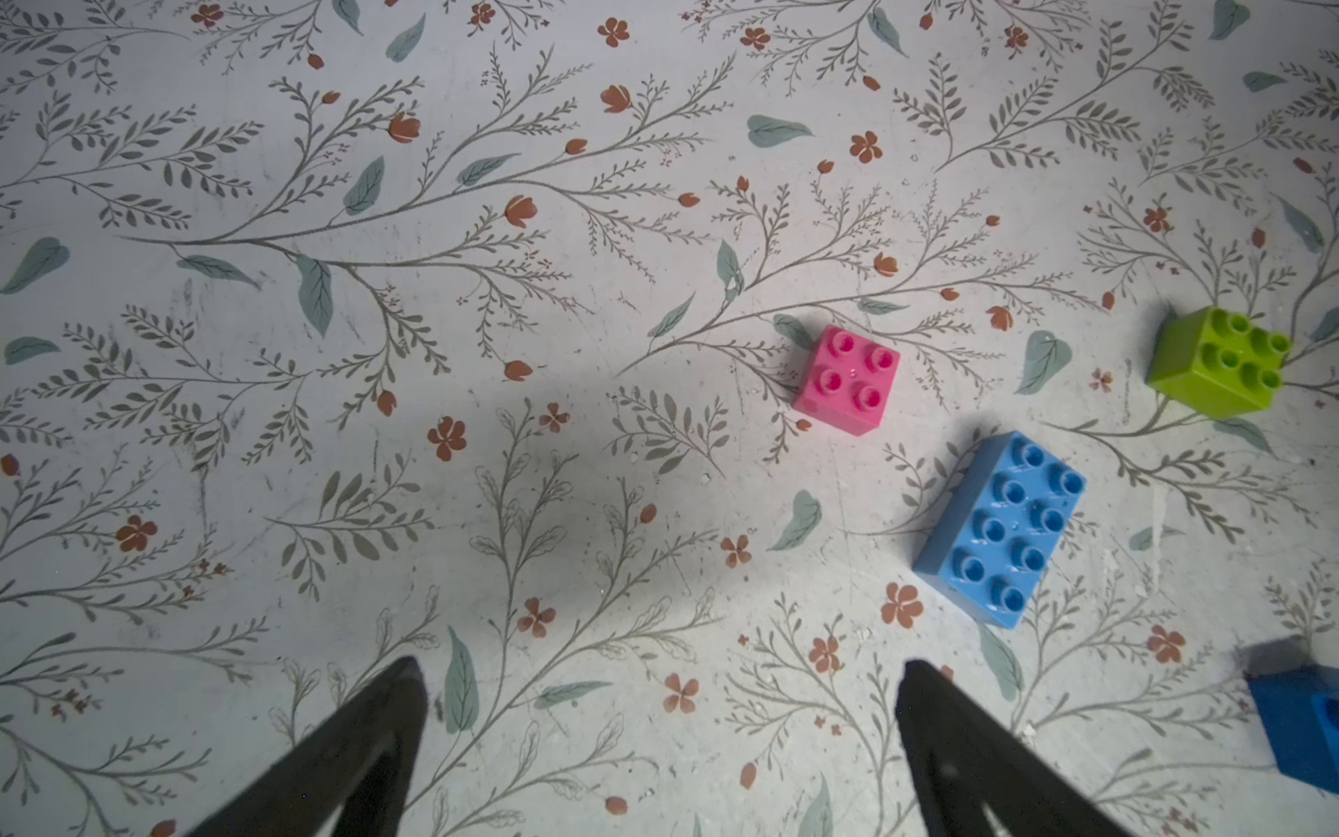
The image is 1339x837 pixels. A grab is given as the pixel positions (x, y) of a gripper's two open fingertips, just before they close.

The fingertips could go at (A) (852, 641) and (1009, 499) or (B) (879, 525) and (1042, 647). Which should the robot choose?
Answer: B

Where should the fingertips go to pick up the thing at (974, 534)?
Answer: [[931, 483], [1050, 573]]

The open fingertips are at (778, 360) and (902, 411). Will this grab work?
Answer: Yes

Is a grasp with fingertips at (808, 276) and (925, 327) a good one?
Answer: No

